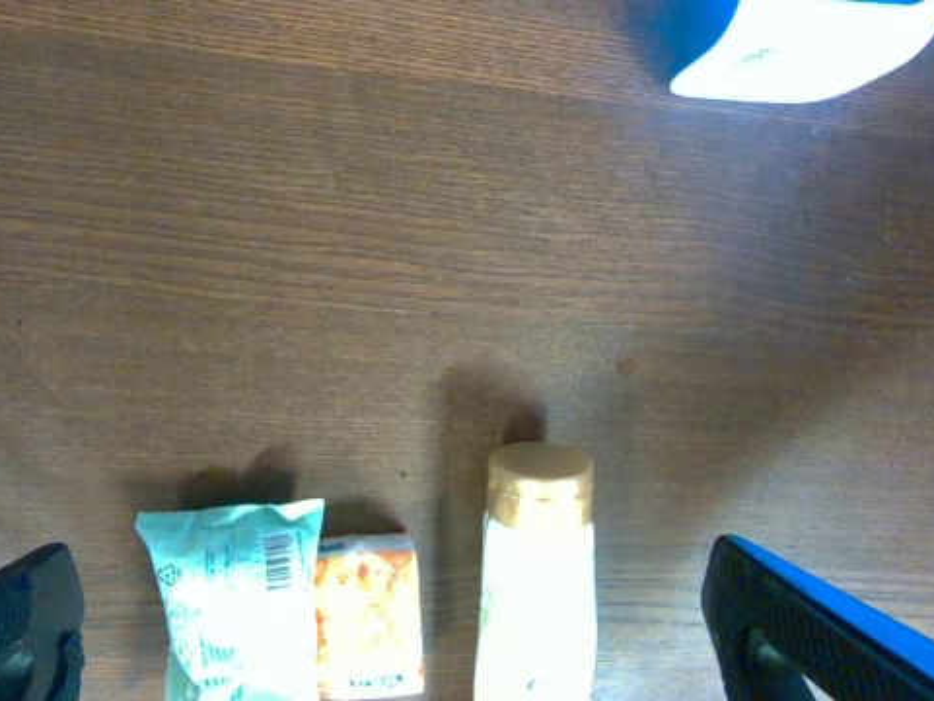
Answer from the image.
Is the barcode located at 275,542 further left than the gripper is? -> yes
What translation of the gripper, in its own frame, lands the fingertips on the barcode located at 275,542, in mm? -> left 54 millimeters, down 125 millimeters, forward 140 millimeters
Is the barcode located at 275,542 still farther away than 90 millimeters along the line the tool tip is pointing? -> yes
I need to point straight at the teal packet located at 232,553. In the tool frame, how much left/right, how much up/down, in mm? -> left 71 millimeters, down 125 millimeters
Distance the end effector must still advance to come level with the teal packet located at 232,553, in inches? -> 5 inches
